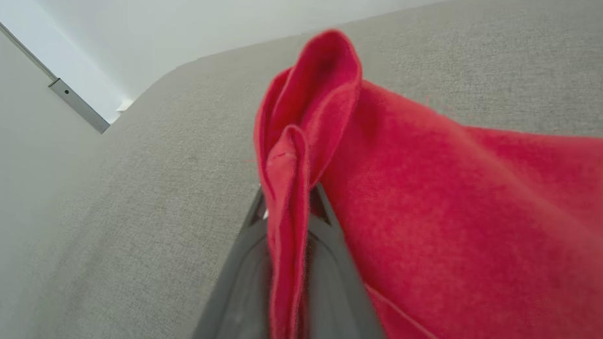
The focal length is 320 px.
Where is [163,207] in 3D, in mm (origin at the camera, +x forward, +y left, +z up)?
(298, 130, -36)

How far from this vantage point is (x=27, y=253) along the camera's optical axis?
38.5cm

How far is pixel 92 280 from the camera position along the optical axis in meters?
0.287

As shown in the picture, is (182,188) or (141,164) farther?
(141,164)

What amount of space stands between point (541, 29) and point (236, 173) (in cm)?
26.7

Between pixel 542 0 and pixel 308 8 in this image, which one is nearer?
pixel 542 0

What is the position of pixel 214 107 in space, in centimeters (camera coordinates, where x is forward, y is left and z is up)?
(40.1, 11.0, 7.9)

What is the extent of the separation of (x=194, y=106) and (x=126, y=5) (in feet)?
1.715

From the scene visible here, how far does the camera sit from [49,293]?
309mm

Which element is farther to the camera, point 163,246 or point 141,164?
point 141,164

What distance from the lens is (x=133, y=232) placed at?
0.297 meters

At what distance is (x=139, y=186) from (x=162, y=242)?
4.40 inches

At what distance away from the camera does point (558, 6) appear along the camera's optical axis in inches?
9.87

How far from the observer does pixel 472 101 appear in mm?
214

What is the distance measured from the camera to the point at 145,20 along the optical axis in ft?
2.534

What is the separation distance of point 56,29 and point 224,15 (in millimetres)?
630

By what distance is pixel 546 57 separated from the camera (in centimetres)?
21.3

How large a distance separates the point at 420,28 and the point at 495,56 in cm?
10.3

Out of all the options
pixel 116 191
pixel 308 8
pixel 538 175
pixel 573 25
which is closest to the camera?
pixel 538 175

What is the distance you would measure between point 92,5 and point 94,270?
0.799 m

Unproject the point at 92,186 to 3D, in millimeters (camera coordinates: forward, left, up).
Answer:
(417, 277, -23)

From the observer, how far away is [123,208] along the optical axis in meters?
0.334

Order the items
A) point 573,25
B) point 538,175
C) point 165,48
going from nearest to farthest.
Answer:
point 538,175 → point 573,25 → point 165,48
